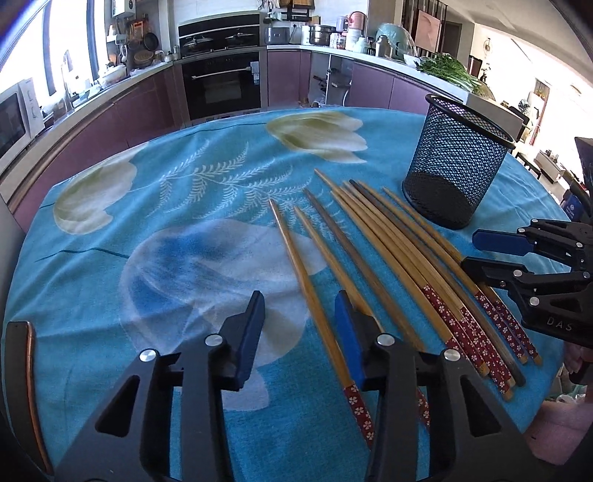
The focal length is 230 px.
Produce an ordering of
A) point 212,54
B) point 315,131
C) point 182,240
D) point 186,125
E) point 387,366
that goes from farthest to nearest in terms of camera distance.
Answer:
point 186,125 → point 212,54 → point 315,131 → point 182,240 → point 387,366

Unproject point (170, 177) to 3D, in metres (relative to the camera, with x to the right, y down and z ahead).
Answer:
(-0.127, -0.062, 0.194)

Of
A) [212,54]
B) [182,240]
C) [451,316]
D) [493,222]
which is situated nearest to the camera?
[451,316]

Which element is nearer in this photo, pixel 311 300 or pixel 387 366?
pixel 387 366

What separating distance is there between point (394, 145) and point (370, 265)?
196 mm

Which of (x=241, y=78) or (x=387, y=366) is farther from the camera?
(x=241, y=78)

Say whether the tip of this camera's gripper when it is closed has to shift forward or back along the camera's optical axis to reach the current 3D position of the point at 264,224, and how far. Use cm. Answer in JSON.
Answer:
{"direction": "forward", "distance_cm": 3.4}

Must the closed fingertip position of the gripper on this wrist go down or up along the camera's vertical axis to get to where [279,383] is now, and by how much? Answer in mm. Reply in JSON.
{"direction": "down", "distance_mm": 36}

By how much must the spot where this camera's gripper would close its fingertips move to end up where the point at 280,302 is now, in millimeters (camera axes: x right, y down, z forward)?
(-10, 1, -4)

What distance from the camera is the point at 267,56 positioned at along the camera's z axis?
1.639m

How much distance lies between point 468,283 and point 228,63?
235.2 cm

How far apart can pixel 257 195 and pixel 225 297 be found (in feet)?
0.298

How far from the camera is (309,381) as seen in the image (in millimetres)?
98

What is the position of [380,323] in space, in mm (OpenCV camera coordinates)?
(46, 47, 118)

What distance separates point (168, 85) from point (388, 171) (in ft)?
7.194

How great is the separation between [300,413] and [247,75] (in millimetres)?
2394

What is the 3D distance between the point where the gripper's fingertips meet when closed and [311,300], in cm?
0.8

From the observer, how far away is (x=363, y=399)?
90 mm

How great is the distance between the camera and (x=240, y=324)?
3.40 inches

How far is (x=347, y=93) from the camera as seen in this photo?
4.231ft

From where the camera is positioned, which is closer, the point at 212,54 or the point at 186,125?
the point at 212,54

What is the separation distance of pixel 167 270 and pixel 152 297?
0.022 metres

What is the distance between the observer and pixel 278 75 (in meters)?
1.825

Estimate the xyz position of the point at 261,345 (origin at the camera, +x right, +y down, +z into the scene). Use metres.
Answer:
(-0.020, 0.056, 0.110)

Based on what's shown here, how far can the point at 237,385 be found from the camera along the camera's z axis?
62 millimetres

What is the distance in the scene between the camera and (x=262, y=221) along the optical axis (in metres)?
0.167

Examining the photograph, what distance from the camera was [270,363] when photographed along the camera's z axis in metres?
0.103
